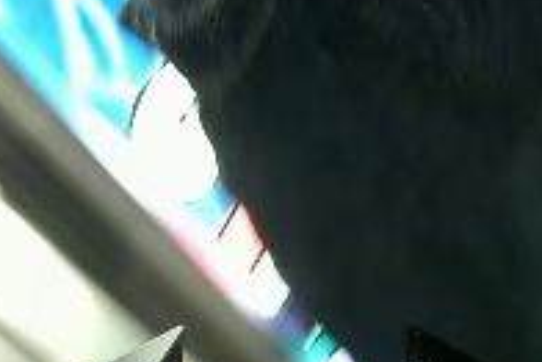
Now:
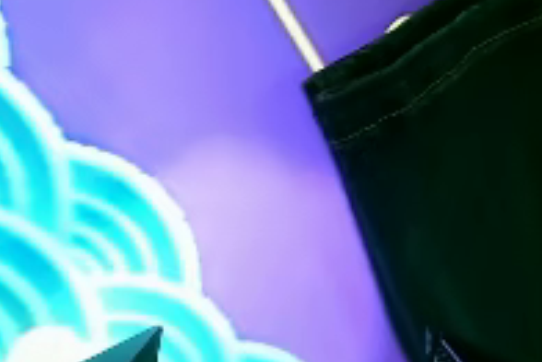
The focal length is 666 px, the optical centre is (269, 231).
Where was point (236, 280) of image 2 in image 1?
out of view
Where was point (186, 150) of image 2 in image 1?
out of view
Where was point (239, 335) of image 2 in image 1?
out of view
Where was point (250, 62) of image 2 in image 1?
out of view
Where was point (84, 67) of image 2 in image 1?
out of view
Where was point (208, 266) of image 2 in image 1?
out of view
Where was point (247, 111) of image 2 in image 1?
out of view
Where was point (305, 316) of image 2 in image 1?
out of view
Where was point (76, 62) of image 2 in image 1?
out of view
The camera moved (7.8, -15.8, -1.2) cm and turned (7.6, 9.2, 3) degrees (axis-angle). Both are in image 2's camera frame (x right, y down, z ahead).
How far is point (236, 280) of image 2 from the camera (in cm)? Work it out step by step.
Same point in image 1: out of view, so can't triangulate
Depth by eye: about 27.8 cm
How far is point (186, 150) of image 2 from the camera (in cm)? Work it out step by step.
Same point in image 1: out of view, so can't triangulate
Depth by eye: about 25.9 cm
